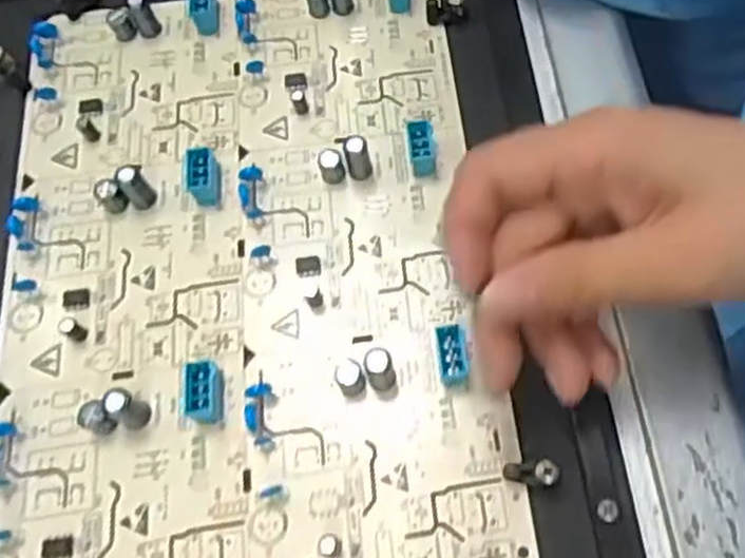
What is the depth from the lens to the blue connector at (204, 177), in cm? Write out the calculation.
Edge pixels: (203, 146), (202, 206)
Actual span across the view ≈ 2.5 cm
Apparent span = √((203 − 202)² + (206 − 146)²) = 60 px
Focal length ≈ 830 px
Depth = focal length × actual span ÷ apparent span = 830 × 2.5 ÷ 60 = 34.6 cm
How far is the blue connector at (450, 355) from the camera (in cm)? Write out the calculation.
Edge pixels: (449, 324), (457, 386)
Actual span across the view ≈ 2.4 cm
Apparent span = √((457 − 449)² + (386 − 324)²) = 63 px
Depth = focal length × actual span ÷ apparent span = 830 × 2.4 ÷ 63 = 31.6 cm
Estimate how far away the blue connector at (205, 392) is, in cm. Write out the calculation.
Edge pixels: (204, 360), (202, 424)
Actual span across the view ≈ 2.3 cm
Apparent span = √((204 − 202)² + (424 − 360)²) = 64 px
Depth = focal length × actual span ÷ apparent span = 830 × 2.3 ÷ 64 = 29.8 cm
